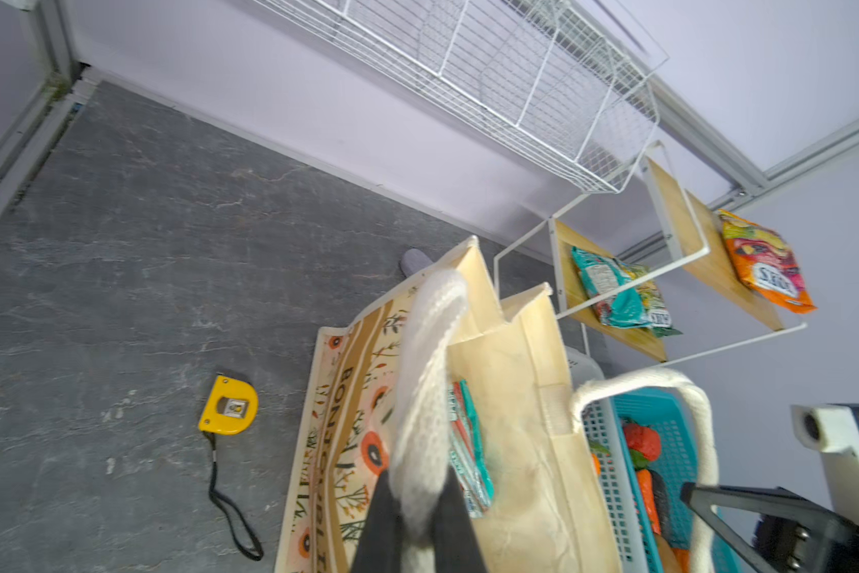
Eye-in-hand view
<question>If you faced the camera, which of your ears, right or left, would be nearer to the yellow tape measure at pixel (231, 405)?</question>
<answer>right</answer>
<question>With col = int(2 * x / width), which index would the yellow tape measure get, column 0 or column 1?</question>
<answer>column 0</answer>
